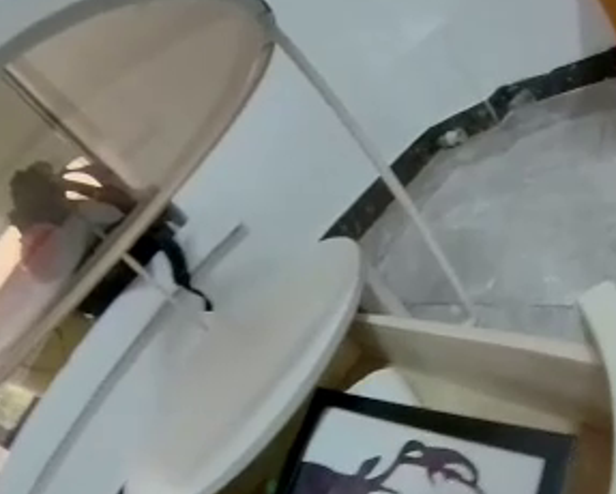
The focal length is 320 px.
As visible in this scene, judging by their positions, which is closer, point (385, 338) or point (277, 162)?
point (385, 338)

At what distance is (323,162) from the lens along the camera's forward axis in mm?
1078

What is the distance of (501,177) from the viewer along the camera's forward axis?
756mm

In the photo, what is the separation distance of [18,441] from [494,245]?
1145mm

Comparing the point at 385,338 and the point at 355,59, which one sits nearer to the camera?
the point at 385,338

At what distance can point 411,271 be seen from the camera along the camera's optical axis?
0.69 meters

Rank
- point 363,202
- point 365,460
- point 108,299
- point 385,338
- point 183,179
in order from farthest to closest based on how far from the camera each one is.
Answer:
1. point 363,202
2. point 108,299
3. point 183,179
4. point 385,338
5. point 365,460

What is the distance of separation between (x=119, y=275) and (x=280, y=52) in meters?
0.83

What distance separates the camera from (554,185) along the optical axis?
22.33 inches

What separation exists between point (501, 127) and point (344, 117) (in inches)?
39.53

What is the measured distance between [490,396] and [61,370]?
87.7cm

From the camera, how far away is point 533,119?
0.94 metres

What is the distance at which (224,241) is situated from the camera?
0.90 m

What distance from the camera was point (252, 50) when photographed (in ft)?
1.25

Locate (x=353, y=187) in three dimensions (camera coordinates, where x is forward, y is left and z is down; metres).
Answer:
(1.123, -0.149, -0.201)

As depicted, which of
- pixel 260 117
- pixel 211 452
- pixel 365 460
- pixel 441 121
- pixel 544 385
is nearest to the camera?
pixel 544 385

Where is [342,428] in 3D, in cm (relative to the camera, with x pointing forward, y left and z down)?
(22.7, -2.7, 14.1)

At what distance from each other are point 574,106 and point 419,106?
1.929 ft

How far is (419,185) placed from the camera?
1.14 metres

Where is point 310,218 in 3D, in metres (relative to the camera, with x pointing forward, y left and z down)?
(1.033, -0.007, -0.090)

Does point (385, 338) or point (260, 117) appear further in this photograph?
point (260, 117)

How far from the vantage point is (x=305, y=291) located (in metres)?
0.39

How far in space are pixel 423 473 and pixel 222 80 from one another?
49.6 cm
